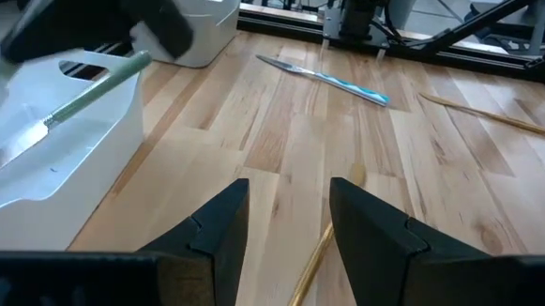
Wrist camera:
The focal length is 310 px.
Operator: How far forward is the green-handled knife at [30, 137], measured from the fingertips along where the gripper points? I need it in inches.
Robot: That'd be 5.5 inches.
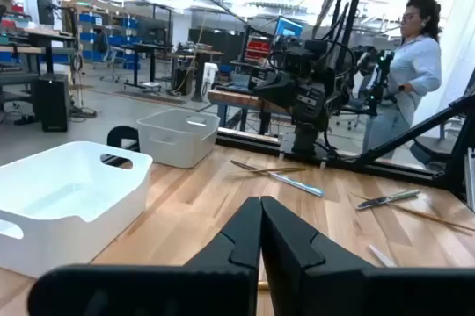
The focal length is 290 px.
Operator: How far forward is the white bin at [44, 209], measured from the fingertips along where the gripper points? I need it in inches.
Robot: That'd be 9.7 inches.
